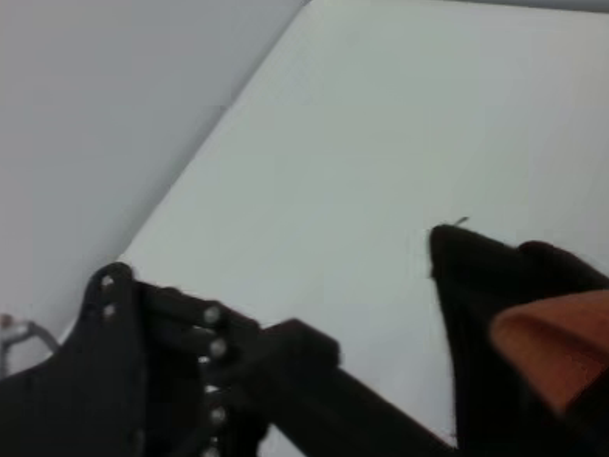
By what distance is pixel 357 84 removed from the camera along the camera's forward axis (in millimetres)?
655

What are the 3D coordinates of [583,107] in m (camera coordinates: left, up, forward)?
(-0.152, 0.066, 0.505)

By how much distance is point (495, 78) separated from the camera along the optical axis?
0.564 m

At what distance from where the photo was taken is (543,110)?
0.522 m

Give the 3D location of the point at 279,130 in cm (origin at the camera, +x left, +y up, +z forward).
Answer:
(1.8, 7.2, 68.5)

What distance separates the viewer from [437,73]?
0.602 meters

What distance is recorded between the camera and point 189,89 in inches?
29.31

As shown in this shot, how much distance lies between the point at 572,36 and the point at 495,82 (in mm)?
52

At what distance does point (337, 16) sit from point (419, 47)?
115 mm

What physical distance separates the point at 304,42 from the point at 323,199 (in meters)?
0.185

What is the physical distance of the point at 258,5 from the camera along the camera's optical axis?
0.765m

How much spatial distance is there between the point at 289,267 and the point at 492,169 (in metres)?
0.143

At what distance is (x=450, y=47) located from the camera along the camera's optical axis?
61.0 cm

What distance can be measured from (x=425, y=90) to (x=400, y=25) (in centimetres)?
8.4

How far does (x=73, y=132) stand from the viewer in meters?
0.692

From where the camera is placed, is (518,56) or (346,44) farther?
(346,44)

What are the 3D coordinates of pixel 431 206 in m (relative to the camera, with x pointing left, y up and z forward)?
(-0.073, 0.012, 0.536)

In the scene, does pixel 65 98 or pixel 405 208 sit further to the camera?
pixel 65 98

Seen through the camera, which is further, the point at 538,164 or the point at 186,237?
the point at 186,237

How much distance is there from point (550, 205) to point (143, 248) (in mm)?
340

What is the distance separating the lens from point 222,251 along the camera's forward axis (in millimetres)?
645
